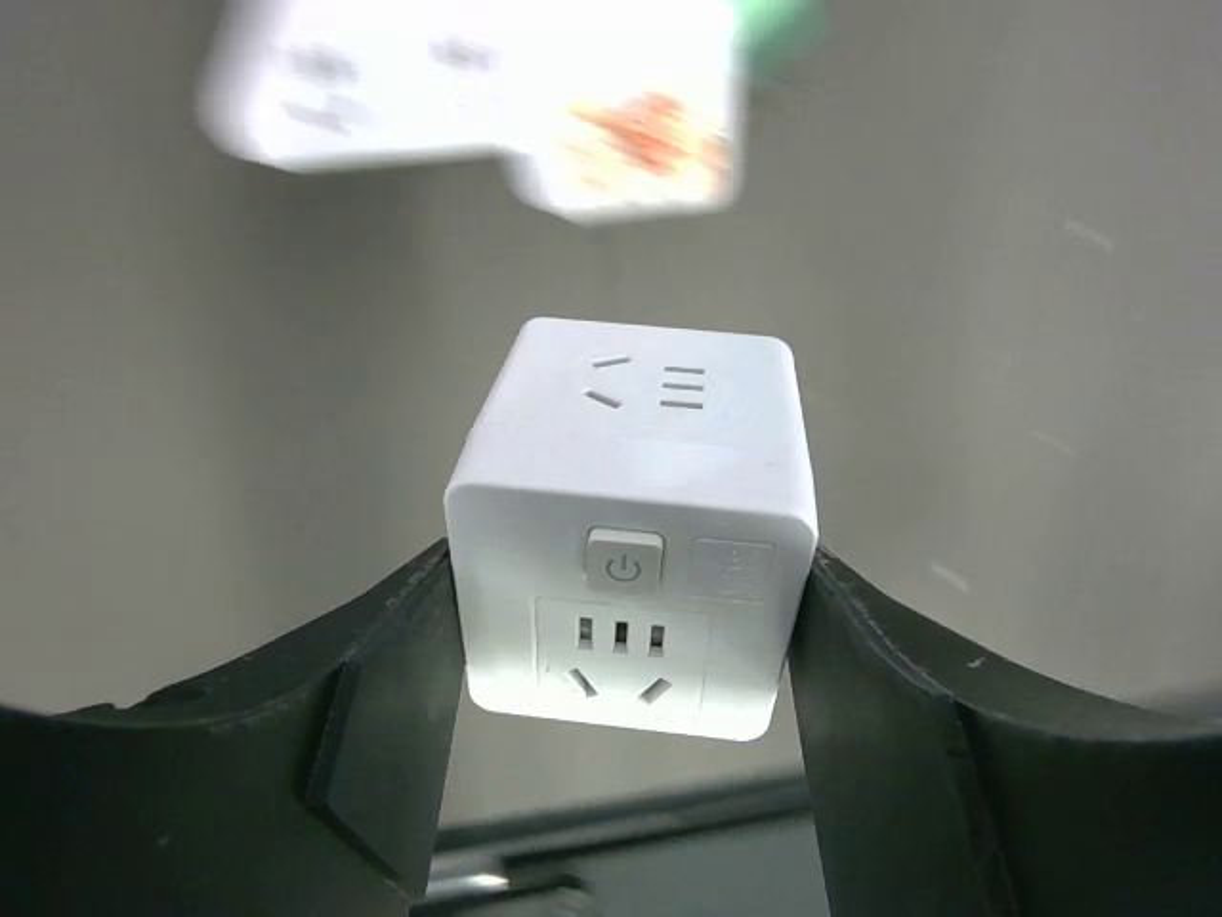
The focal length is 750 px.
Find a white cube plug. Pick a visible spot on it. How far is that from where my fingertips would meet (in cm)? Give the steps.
Where the fingertips would meet: at (625, 556), depth ≈ 14.9 cm
White cube plug: at (634, 520), depth ≈ 11.5 cm
Forward = object depth - fingertip depth = 11.5 - 14.9 = -3.4 cm
Right of the fingertips ≈ 0.1 cm
Down from the fingertips ≈ -1.0 cm
Straight-line distance = sqrt(forward^2 + right^2 + down^2) = sqrt((-3.4)^2 + 0.1^2 + (-1.0)^2) = 3.5 cm
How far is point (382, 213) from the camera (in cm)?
28.2
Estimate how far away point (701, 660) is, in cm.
12.9
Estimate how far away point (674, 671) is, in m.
0.131
